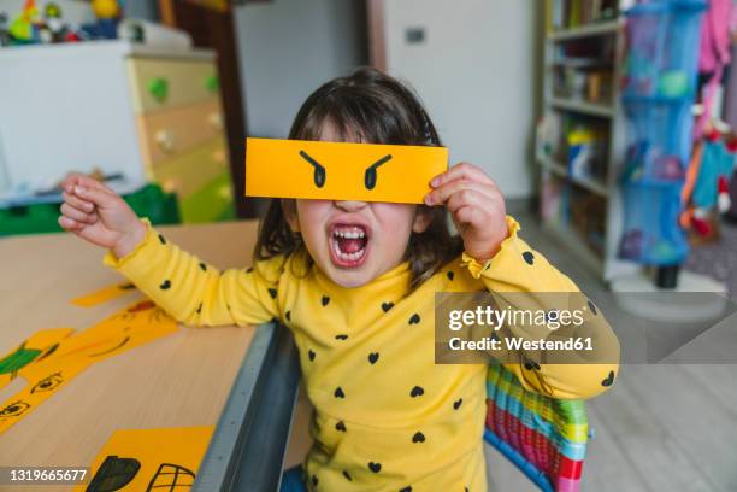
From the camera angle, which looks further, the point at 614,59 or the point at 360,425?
the point at 614,59

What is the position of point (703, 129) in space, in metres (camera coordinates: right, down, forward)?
(1.10, -0.38, 1.91)

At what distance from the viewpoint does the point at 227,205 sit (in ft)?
8.09

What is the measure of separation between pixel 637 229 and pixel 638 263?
0.48 ft

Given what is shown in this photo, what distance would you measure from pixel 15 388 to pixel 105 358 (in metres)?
0.08

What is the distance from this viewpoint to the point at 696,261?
2.46 m

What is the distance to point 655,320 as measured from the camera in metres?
0.53

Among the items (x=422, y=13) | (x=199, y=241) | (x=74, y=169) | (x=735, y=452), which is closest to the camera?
(x=199, y=241)

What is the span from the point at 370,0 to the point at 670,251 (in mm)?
1917

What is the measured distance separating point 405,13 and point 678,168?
173 cm

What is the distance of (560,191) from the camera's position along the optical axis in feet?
9.61

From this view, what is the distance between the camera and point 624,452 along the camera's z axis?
4.49 ft

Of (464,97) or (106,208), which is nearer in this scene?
(106,208)

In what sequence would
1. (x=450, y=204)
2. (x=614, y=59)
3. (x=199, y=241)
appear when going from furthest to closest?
(x=614, y=59) → (x=199, y=241) → (x=450, y=204)

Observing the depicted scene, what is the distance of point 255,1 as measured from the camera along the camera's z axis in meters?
4.26

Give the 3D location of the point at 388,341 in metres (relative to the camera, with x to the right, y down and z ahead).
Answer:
(0.02, 0.11, 0.67)

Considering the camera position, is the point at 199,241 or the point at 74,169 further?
the point at 74,169

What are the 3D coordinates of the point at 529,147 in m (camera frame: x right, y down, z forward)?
(0.91, -0.56, 3.28)

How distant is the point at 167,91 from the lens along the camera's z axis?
1.82 metres

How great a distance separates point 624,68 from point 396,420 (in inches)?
66.5

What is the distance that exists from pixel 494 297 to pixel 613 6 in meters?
2.06

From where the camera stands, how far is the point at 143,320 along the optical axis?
70 centimetres

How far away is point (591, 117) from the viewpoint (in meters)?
2.57
